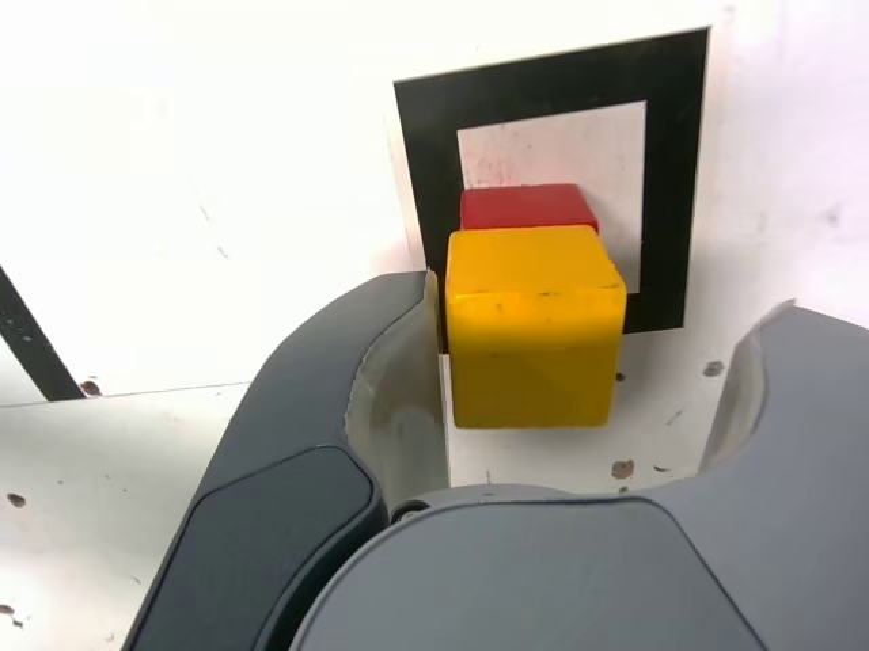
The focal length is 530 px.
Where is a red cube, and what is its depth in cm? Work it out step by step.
Pixel: (528, 209)
Endpoints: (460, 206), (591, 208)
Size in pixels = √((591 - 460)² + (208 - 206)²) = 131 px
Physical size ≈ 4.0 cm
Depth = focal length × physical size / size in pixels = 530 × 4.0 / 131 = 16.2 cm
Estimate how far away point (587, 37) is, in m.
0.162
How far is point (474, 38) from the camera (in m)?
0.163
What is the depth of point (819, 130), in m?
0.172
